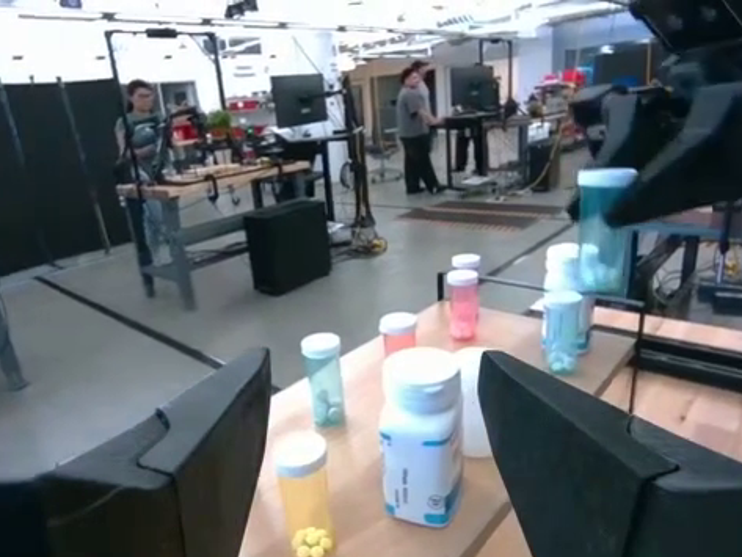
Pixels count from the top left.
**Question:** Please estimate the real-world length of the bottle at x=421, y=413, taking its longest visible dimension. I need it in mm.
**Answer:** 90 millimetres

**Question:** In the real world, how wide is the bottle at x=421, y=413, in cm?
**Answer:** 4 centimetres

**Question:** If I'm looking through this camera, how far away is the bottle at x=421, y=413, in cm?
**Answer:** 24 centimetres

